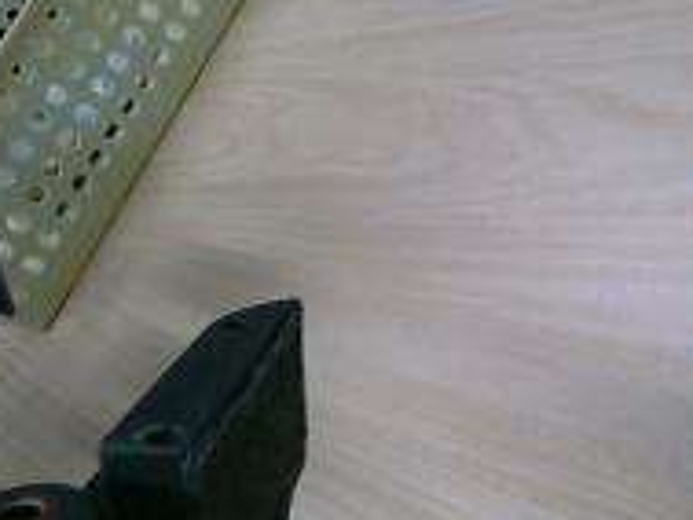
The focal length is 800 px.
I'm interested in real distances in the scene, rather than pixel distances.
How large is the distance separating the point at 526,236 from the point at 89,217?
0.269 meters

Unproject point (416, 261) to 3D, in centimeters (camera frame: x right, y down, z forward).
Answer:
(2.1, 0.1, 23.7)

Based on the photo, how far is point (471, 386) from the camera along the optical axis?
0.648 ft

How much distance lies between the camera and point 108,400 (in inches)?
13.21

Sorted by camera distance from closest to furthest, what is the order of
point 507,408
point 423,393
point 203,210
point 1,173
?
1. point 507,408
2. point 423,393
3. point 203,210
4. point 1,173

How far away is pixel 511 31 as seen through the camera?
0.841 ft

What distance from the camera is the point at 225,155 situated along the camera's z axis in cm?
36.7

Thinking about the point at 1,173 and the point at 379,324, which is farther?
the point at 1,173

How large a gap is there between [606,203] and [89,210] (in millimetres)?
290

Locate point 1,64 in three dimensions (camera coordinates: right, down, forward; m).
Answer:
(-0.148, -0.086, 0.378)

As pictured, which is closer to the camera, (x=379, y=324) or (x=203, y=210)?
(x=379, y=324)

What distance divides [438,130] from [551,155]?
5.3 centimetres

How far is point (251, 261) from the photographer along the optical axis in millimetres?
307

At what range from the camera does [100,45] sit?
402 mm

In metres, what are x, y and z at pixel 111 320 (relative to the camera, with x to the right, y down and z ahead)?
(-0.101, 0.027, 0.369)

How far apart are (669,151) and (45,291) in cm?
31.6

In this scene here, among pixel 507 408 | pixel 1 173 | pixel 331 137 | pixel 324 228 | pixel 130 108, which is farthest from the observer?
pixel 130 108

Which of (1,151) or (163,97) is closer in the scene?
(1,151)

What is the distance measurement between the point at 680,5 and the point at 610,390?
110 mm

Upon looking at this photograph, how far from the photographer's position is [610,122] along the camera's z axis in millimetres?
205

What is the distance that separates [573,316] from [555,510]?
4.6 cm

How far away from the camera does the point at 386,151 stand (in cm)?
27.5

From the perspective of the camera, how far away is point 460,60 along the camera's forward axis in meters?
0.270
